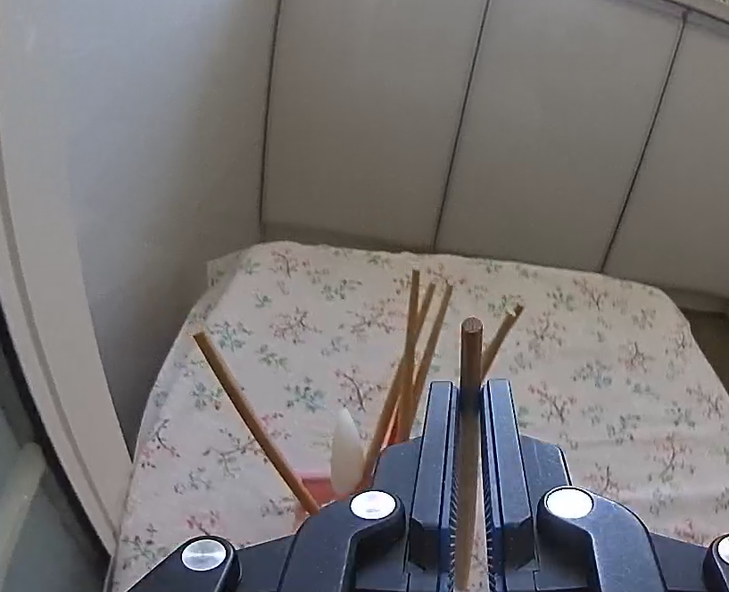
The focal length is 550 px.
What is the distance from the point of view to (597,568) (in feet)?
0.20

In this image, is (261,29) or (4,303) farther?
(261,29)

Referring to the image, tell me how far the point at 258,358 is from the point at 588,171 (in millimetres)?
852

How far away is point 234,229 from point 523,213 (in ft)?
2.00

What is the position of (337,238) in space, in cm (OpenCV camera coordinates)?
(-6.2, -12.7, 124.4)

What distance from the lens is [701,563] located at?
0.06 meters

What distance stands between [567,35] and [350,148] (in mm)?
497

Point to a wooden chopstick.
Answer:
(468, 451)

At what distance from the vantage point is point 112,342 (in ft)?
1.98

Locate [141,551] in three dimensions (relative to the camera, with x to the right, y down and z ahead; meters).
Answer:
(-0.169, 0.183, 0.347)

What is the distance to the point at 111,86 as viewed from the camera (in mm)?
487

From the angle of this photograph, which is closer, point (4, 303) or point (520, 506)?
point (520, 506)

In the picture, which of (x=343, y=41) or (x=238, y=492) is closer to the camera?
(x=238, y=492)

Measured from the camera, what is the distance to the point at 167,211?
713mm

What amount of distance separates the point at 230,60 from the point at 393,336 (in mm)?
530

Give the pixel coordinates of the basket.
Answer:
(314, 493)

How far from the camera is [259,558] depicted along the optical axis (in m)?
0.08

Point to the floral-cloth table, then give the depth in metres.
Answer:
[611, 371], 0.585 metres

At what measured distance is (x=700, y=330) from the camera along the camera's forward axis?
1.22 metres

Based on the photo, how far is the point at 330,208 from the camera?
1.20 metres
